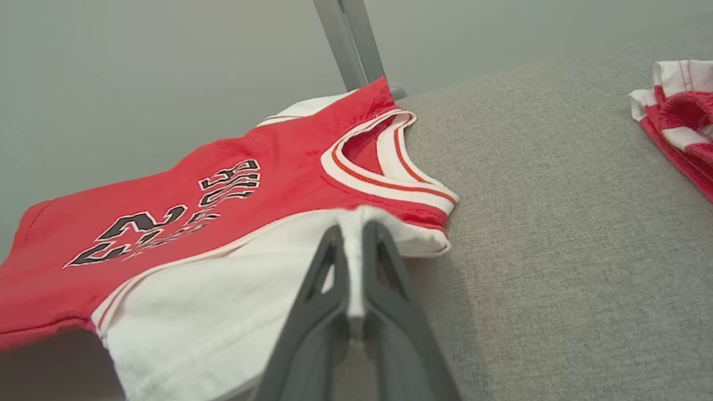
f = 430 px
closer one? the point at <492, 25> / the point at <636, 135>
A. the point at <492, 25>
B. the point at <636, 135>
B.
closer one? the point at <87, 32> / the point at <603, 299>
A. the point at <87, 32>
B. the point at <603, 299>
B.
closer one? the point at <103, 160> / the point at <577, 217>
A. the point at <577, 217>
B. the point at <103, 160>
A.
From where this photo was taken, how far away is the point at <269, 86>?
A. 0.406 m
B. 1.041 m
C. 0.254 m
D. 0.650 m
D.
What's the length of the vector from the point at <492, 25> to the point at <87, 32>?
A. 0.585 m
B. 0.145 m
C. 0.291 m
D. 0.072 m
A.
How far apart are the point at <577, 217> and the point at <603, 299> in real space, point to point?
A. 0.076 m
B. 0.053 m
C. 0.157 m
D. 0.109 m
B.
